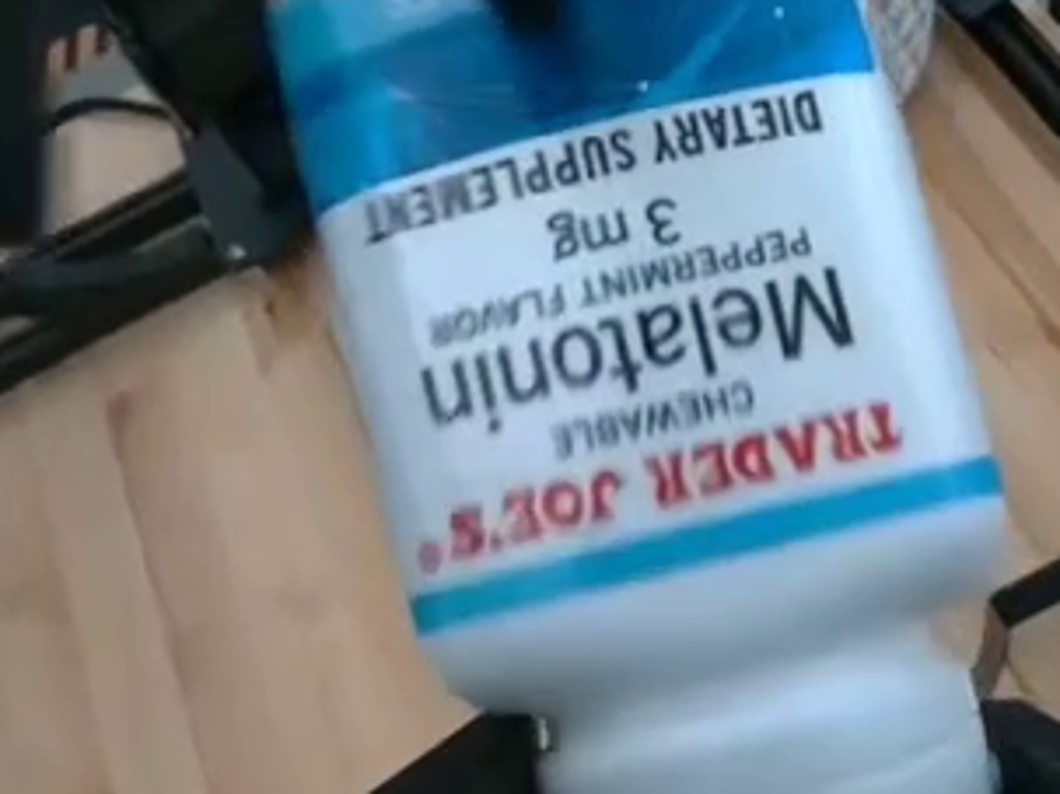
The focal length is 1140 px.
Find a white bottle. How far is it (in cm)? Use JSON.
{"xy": [641, 372], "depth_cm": 8.5}
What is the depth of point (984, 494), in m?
0.091
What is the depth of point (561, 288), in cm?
8.5
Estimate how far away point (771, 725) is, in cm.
8.8
